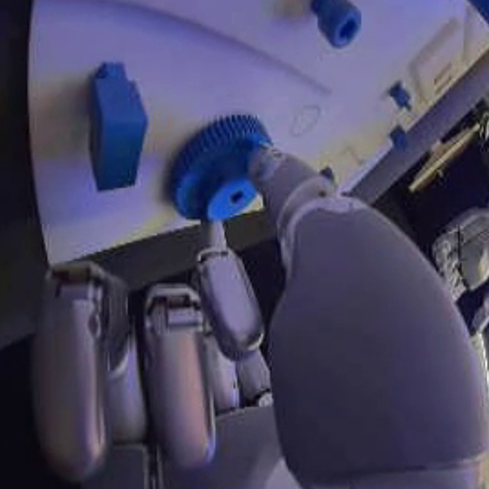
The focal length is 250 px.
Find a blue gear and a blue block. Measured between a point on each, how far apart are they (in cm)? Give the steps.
Blue gear: at (210, 179), depth: about 12.4 cm
Blue block: at (119, 123), depth: about 5.1 cm
Offset in the image plane: about 0.8 cm
Depth offset = 12.4 - 5.1 = 7.3 cm
Distance = sqrt(offset in the image plane^2 + depth offset^2) = sqrt(0.8^2 + 7.3^2) = 7.3 cm
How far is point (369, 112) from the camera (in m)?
0.199
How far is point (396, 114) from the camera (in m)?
0.241
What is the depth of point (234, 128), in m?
0.111
